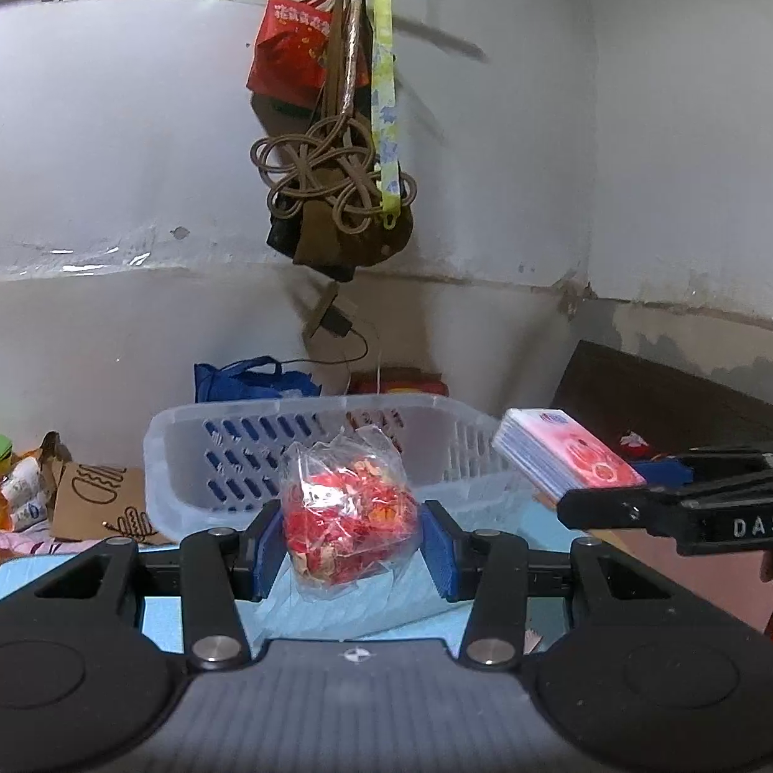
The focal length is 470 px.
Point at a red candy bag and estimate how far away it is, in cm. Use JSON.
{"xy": [351, 510], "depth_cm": 12.7}
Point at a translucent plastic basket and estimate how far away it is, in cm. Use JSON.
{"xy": [212, 457], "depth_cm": 38.5}
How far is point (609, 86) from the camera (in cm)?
108.5
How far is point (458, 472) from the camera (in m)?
0.431
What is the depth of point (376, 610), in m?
0.302
